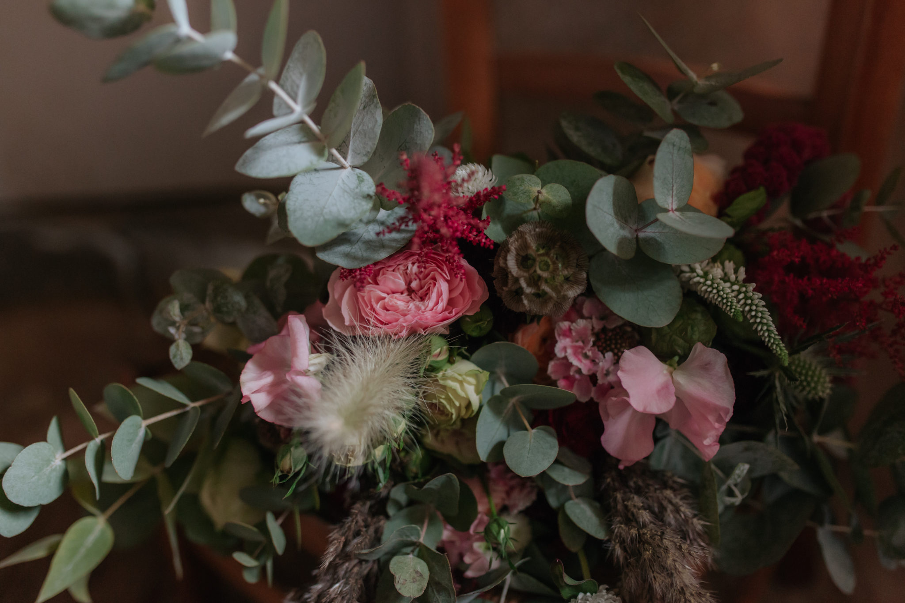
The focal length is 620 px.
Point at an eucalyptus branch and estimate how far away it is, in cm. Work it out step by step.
Pixel: (278, 92)
Edge pixels: (189, 27), (350, 166)
Apparent size = sqrt((350 - 189)^2 + (166 - 27)^2) = 213 px
True size ≈ 7.3 cm
Depth = focal length * true size / apparent size = 620 * 7.3 / 213 = 21.2 cm
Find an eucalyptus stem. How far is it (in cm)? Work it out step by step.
Pixel: (144, 424)
Edge pixels: (57, 456), (223, 393)
Apparent size = sqrt((223 - 57)^2 + (456 - 393)^2) = 178 px
True size ≈ 7.9 cm
Depth = focal length * true size / apparent size = 620 * 7.9 / 178 = 27.5 cm
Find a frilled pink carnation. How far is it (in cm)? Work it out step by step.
Pixel: (405, 296)
Edge pixels: (324, 308), (483, 283)
Apparent size = sqrt((483 - 324)^2 + (308 - 283)^2) = 161 px
True size ≈ 6.4 cm
Depth = focal length * true size / apparent size = 620 * 6.4 / 161 = 24.6 cm
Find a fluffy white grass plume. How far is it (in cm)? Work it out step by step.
Pixel: (362, 397)
Edge pixels: (313, 455), (422, 335)
Apparent size = sqrt((422 - 313)^2 + (455 - 335)^2) = 162 px
True size ≈ 6.2 cm
Depth = focal length * true size / apparent size = 620 * 6.2 / 162 = 23.7 cm
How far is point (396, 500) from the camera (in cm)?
28.0
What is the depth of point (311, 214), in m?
0.222
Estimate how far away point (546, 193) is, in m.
0.244
